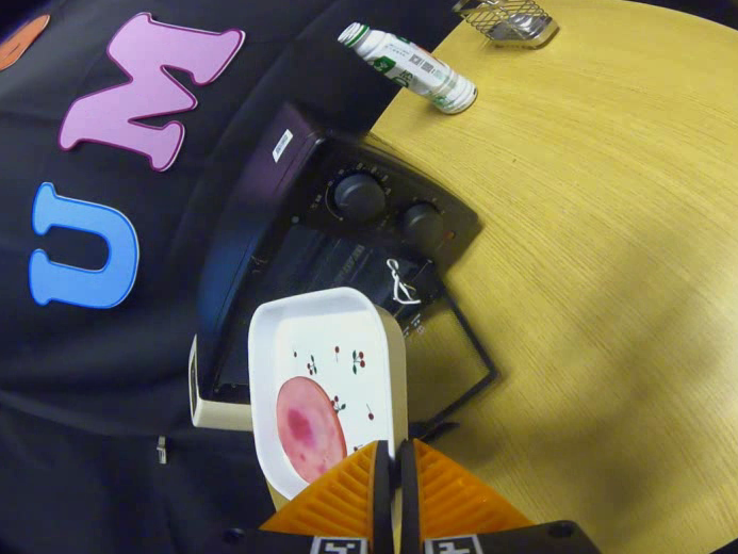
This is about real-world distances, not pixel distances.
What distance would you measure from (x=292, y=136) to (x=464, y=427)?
1.038 feet

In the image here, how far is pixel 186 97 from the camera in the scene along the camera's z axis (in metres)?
0.541

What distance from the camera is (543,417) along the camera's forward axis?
212 mm

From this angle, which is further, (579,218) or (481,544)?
(579,218)

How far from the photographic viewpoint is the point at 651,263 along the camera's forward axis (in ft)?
0.591

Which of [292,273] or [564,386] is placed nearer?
[564,386]

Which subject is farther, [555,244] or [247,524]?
[247,524]

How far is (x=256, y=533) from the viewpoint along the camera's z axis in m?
0.061

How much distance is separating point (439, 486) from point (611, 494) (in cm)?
16.4

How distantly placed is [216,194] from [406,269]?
546 millimetres

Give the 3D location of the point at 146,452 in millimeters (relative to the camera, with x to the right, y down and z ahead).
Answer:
(-681, 565, 748)

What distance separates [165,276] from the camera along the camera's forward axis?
0.733 metres

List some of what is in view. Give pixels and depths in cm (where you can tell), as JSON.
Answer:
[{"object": "black toaster oven", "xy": [307, 215], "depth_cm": 25.3}, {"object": "small wire basket", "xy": [514, 16]}, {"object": "white rectangular dish", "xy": [328, 332]}, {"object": "wooden table", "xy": [669, 258], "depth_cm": 16.9}]

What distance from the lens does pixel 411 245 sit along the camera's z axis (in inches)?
11.87

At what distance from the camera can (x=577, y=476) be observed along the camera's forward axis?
0.169 meters

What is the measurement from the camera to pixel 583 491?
15.9cm

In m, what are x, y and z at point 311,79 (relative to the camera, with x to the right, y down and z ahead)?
(-0.129, -0.473, 0.610)

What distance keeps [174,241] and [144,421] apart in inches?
25.72
